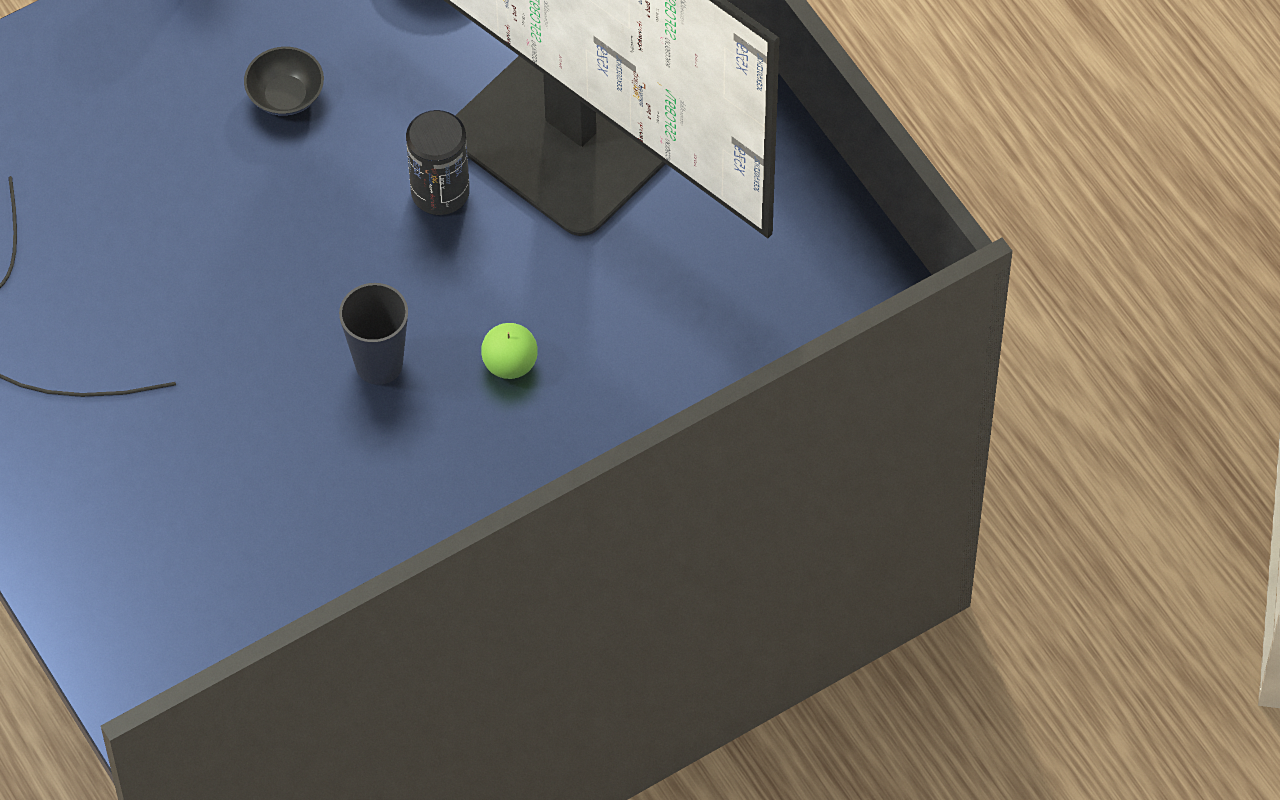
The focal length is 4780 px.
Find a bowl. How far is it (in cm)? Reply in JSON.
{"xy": [283, 80], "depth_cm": 543.7}
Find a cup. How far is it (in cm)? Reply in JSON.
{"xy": [375, 330], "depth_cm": 524.4}
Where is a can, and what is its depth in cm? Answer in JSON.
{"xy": [438, 162], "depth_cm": 525.1}
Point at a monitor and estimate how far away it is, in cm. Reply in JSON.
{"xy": [626, 104], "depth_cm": 519.9}
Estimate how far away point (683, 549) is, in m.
5.234
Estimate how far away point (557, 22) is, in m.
5.177
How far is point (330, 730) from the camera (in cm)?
509.4
